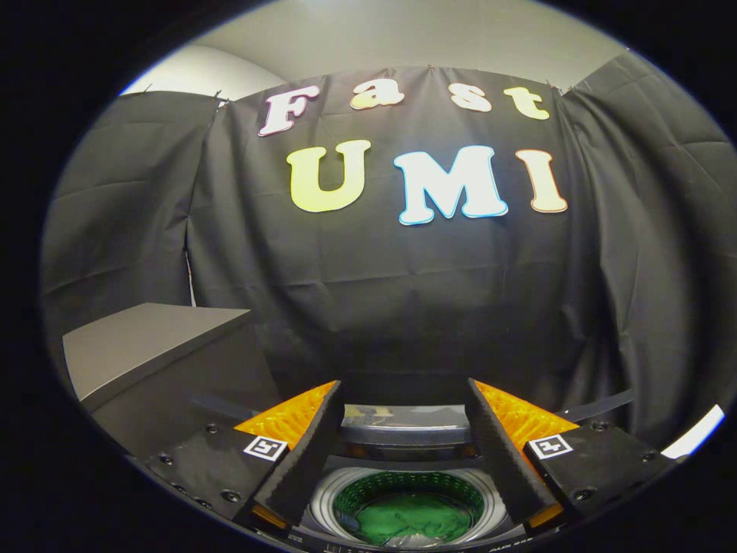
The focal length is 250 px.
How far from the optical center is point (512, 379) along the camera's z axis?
29.50 inches

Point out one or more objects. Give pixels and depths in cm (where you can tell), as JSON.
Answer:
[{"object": "booth", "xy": [402, 307], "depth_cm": 79.8}, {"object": "pale ceiling", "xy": [410, 31]}, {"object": "clothes", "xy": [410, 522]}, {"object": "drum", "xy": [448, 485]}, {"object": "washing machine lid", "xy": [402, 430]}]

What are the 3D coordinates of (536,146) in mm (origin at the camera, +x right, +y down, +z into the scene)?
(625, -605, 668)

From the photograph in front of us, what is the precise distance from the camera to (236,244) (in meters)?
0.845

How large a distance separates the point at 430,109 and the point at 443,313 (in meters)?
0.903

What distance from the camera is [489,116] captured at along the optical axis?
694 millimetres

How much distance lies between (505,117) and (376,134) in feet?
1.772

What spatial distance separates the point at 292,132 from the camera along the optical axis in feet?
2.699

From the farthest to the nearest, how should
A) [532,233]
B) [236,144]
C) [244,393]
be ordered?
[236,144], [532,233], [244,393]

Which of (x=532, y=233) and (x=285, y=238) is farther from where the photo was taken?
(x=285, y=238)

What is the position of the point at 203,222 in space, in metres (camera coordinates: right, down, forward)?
(-0.677, -0.247, 0.807)

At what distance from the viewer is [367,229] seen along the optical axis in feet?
2.682

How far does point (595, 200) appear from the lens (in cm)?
54.9

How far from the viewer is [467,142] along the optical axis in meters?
0.716

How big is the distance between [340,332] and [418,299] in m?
0.305

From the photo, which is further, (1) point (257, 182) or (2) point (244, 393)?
(1) point (257, 182)

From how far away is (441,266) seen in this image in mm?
763

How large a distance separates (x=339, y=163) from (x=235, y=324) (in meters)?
0.773
